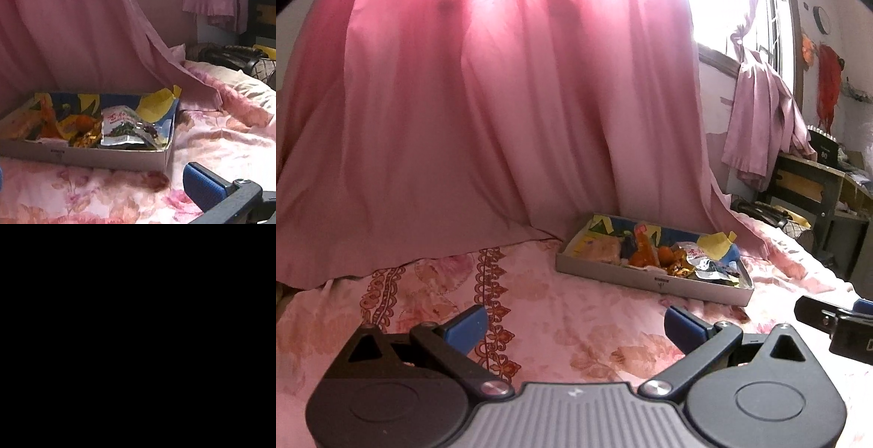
<question>Compute the depth of the box at 74,158 in camera coordinates. [inches] Round it.</question>
<answer>around 17 inches</answer>
<question>Estimate, in the real 3D scene, the distance from the box at 74,158 to the spot at 16,6. [inches] Round it.</question>
<answer>around 16 inches</answer>
<question>Is the spot at 164,196 or the spot at 219,72 the nearer one?</question>
<answer>the spot at 164,196</answer>
<question>Distance, the spot at 84,42 to the spot at 12,135? [inches] Round it.</question>
<answer>around 12 inches</answer>
<question>Tell me how far into the scene the spot at 261,33 sits, measured from the camera. [inches] Round it.</question>
<answer>around 37 inches</answer>
